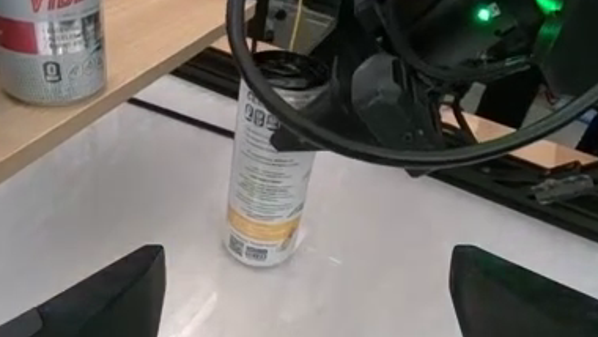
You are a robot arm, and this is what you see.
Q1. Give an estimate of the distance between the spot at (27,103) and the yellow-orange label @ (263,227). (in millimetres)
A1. 178 mm

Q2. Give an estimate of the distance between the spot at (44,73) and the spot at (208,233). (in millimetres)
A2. 209 mm

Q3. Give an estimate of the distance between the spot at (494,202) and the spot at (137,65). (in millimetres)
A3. 376 mm

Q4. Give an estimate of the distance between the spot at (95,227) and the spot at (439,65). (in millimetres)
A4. 298 mm

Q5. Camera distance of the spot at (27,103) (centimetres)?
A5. 25.8 cm

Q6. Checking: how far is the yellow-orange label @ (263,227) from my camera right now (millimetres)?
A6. 368 mm

